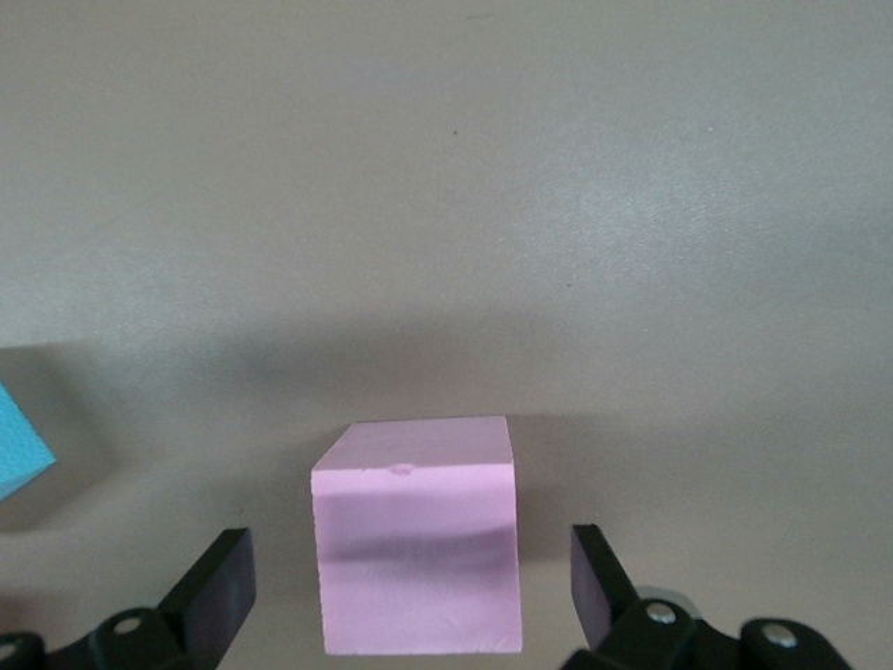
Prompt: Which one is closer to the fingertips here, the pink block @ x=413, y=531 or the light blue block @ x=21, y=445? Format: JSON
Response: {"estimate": "pink block"}

